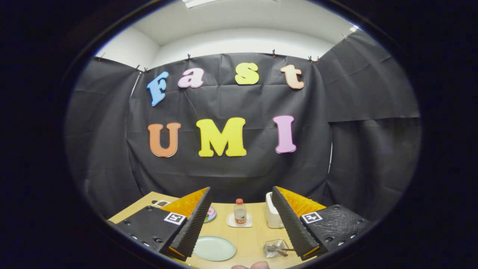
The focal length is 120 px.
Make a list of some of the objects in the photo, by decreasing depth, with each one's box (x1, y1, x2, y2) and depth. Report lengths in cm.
- orange letter: [280, 65, 305, 89]; 85.1 cm
- yellow letter: [235, 63, 259, 84]; 84.1 cm
- black curtain: [127, 53, 331, 203]; 83.0 cm
- purple letter: [273, 115, 297, 154]; 80.8 cm
- yellow letter: [196, 117, 246, 157]; 80.4 cm
- blue letter: [147, 71, 168, 106]; 77.7 cm
- orange letter: [148, 123, 181, 157]; 77.2 cm
- colorful round plate: [204, 206, 216, 223]; 54.0 cm
- white tray: [226, 213, 252, 228]; 48.9 cm
- clear plastic bottle: [234, 198, 247, 226]; 41.9 cm
- white plastic container: [264, 192, 284, 228]; 38.7 cm

